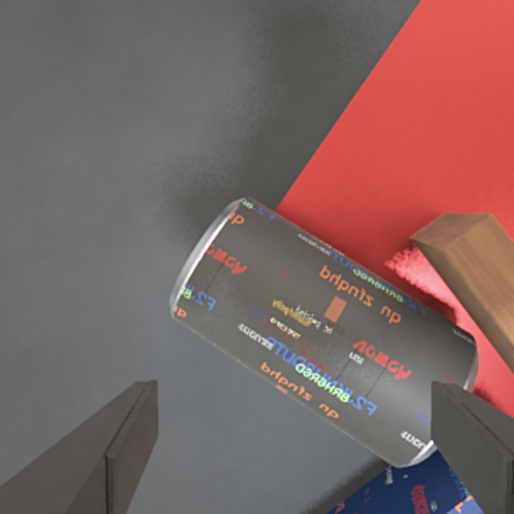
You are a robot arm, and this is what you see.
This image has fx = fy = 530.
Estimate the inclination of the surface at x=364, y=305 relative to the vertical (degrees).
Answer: 48
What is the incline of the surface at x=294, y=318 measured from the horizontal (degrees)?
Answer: 6
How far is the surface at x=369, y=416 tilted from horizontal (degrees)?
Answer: 24
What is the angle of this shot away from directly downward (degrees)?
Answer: 11
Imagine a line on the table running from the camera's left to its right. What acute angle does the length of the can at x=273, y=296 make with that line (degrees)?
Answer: 31
